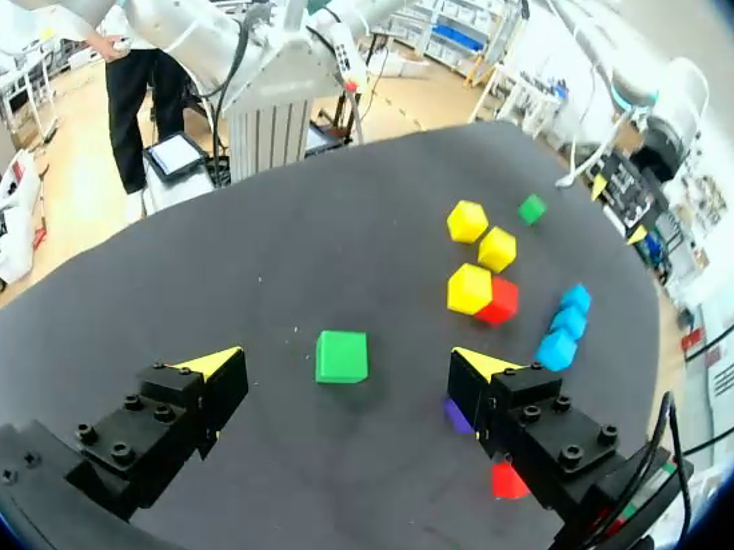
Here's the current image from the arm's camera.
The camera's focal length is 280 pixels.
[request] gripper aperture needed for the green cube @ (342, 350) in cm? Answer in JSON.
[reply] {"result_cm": 3}
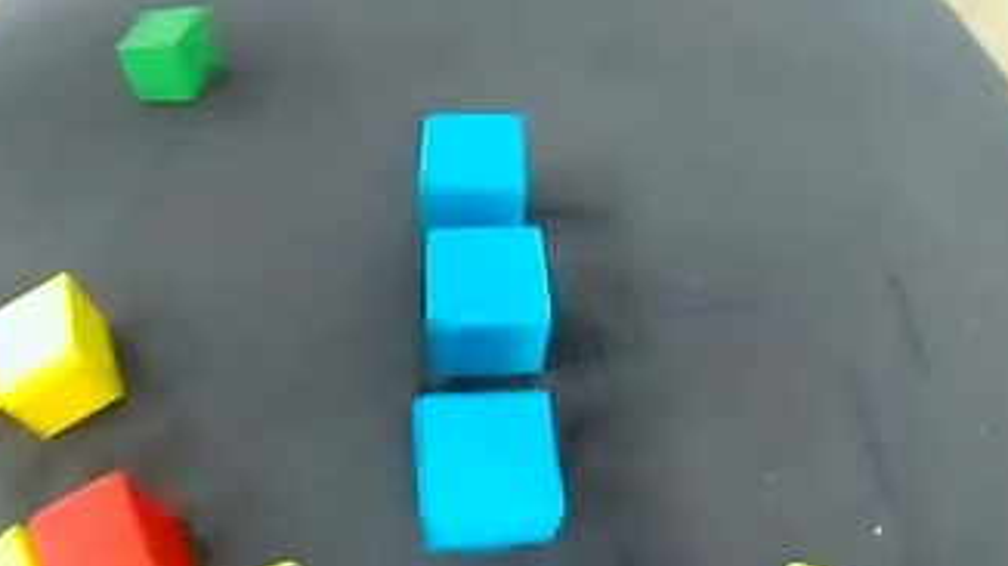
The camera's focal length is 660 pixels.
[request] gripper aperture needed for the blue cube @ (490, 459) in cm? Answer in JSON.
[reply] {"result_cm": 3}
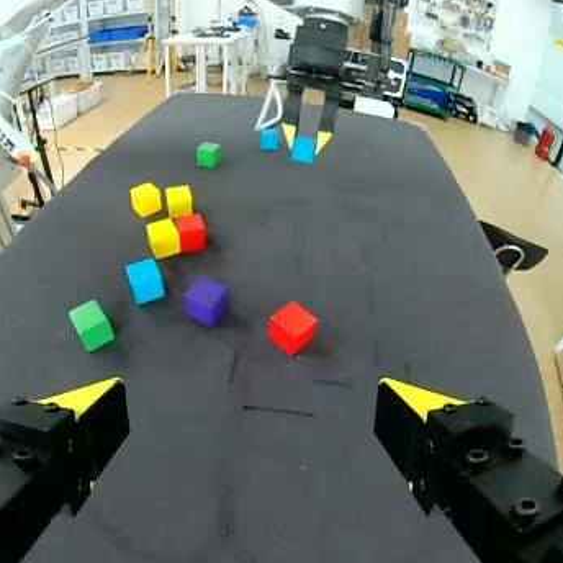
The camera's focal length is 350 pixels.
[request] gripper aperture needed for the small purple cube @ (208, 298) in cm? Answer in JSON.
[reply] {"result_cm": 4}
